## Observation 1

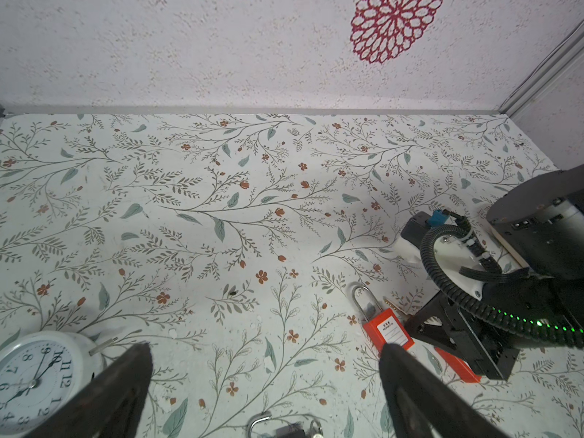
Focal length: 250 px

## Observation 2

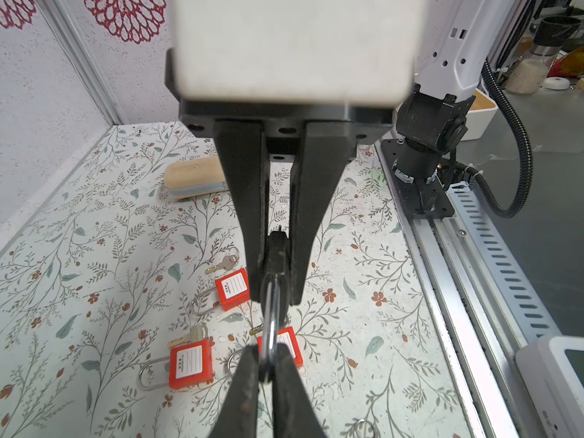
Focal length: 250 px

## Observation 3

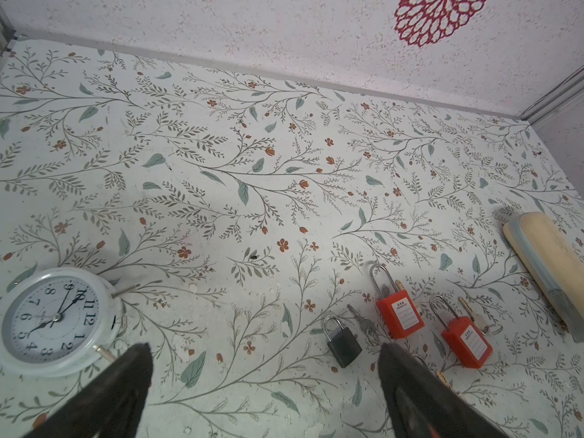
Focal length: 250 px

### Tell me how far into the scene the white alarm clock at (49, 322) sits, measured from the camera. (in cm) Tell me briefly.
From the viewpoint of this photo, the white alarm clock at (49, 322) is 18.8 cm away.

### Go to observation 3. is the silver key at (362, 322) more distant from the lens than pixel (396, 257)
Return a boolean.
False

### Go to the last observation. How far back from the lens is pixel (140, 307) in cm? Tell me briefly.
The estimated depth of pixel (140, 307) from the camera is 24.7 cm.

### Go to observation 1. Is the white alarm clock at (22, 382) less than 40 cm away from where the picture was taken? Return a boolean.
True

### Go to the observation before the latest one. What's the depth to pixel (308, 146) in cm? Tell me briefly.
Relative to the camera, pixel (308, 146) sits at a depth of 9.0 cm.

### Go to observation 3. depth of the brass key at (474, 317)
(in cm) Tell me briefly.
The brass key at (474, 317) sits 38.3 cm from the camera.

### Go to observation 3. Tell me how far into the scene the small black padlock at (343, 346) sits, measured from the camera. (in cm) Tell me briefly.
From the lens, the small black padlock at (343, 346) is about 29.1 cm away.

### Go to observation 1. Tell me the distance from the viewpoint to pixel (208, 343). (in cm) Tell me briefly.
The camera sees pixel (208, 343) at a depth of 27.8 cm.

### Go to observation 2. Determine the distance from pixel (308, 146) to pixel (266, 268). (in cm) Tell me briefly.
As the crow flies, pixel (308, 146) to pixel (266, 268) is 5.5 cm.

